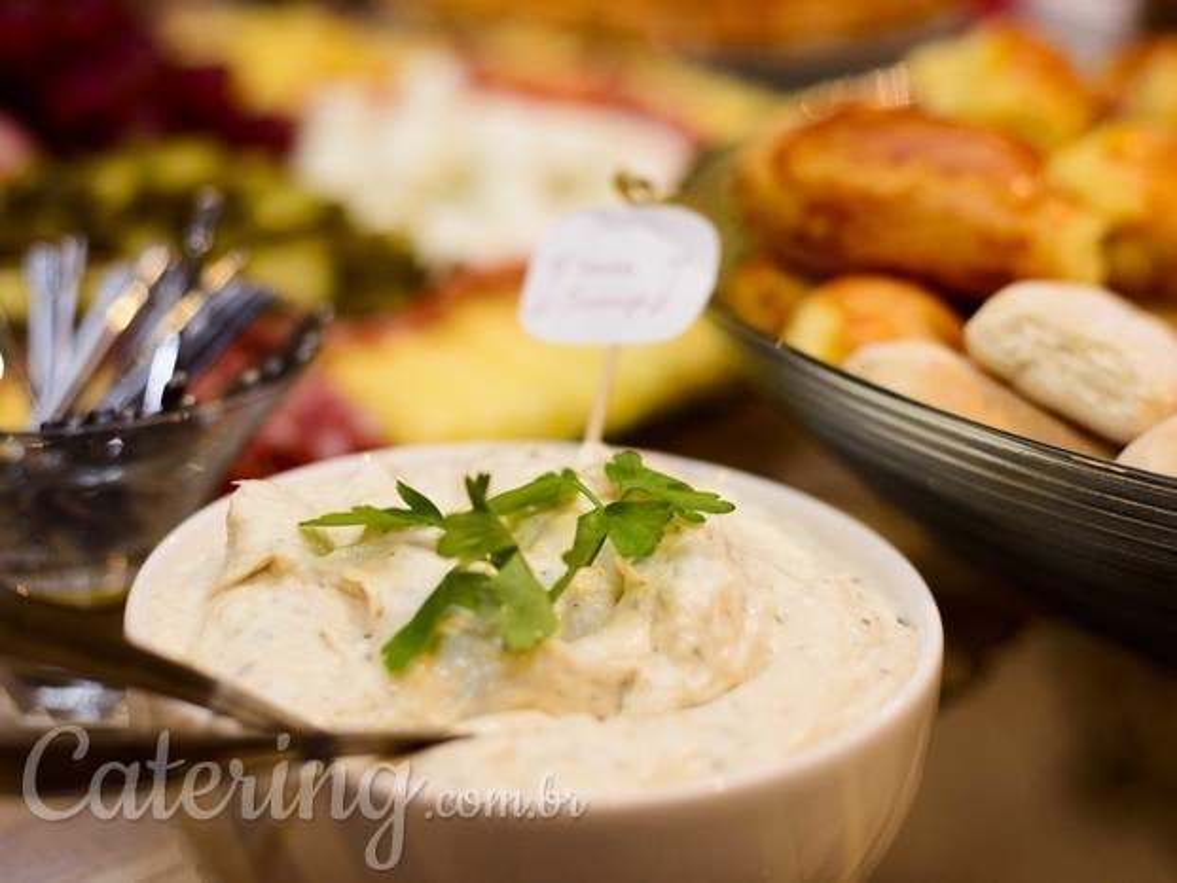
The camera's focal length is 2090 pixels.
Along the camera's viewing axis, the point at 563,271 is 371 mm out.
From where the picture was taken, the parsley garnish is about 299 mm away.
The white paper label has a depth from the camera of 371 mm.
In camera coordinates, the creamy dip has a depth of 291 mm.
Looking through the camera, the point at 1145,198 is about 393 mm away.
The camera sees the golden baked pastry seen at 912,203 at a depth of 392 mm.
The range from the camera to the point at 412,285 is 529 mm.
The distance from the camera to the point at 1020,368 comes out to 360 mm.
